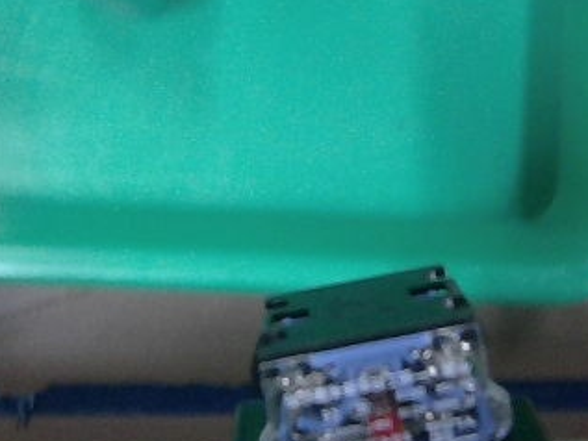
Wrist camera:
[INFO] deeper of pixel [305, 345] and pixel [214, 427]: pixel [214, 427]
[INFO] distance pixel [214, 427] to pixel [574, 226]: 123 mm
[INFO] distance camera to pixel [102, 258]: 240 mm
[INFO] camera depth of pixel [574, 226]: 253 mm
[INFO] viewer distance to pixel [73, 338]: 266 mm
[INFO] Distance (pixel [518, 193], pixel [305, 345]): 143 mm
